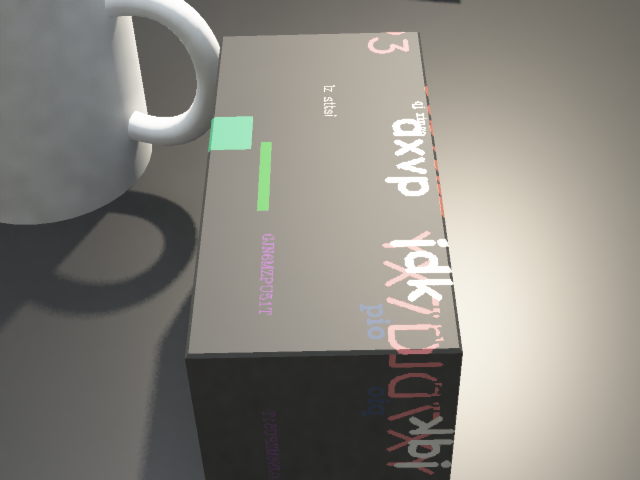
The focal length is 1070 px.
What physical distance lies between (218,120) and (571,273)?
0.431ft

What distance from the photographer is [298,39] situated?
325 mm

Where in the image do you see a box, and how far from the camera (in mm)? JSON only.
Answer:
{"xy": [323, 267], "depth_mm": 253}

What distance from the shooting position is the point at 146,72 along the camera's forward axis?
1.452 feet

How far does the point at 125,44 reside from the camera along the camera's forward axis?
0.361 metres

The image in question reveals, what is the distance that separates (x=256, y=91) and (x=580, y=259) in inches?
4.96

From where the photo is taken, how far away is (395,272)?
25.2cm

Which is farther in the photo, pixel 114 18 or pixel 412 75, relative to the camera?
pixel 114 18

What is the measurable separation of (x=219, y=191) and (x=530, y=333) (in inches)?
4.57

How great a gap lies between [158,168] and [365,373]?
0.182m

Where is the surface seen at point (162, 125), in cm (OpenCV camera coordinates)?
(-5.5, -4.0, 37.3)

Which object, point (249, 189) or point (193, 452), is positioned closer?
point (249, 189)

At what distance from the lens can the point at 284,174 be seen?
0.279 metres

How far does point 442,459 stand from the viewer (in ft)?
0.857

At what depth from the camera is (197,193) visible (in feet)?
1.265

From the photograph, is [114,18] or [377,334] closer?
[377,334]

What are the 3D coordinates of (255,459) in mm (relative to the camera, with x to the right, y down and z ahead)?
(-16, 53, 261)

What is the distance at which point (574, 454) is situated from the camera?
30.0 centimetres
